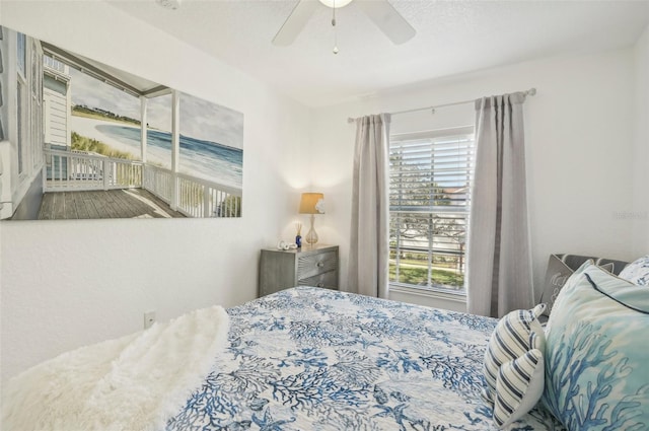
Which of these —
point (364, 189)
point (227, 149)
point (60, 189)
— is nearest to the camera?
point (60, 189)

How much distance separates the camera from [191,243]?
2443mm

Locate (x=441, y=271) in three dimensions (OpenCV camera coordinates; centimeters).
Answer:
(114, 54, 305)

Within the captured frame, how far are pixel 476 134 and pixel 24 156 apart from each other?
3114mm

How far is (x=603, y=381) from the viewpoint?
641 millimetres

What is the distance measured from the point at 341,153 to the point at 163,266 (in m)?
2.14

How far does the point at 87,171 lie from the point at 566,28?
317cm

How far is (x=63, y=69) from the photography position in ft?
5.66

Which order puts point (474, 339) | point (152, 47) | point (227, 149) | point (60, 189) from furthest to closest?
point (227, 149) → point (152, 47) → point (60, 189) → point (474, 339)

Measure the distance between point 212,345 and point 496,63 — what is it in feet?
9.43

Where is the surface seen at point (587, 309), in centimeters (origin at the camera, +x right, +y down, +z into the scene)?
(67, 24, 79)

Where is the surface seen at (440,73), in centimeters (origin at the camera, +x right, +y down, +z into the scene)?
(102, -125, 275)

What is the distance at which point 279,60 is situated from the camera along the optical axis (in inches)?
102

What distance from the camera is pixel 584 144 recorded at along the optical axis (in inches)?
95.3

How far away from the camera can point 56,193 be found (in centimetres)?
171

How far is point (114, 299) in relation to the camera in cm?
198

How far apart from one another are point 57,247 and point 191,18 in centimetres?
162

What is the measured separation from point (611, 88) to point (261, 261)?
3.18 meters

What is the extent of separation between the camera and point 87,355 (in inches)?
45.0

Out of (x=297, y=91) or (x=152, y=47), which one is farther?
(x=297, y=91)

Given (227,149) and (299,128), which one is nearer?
(227,149)

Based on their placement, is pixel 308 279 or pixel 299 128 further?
pixel 299 128

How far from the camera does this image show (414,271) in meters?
3.19
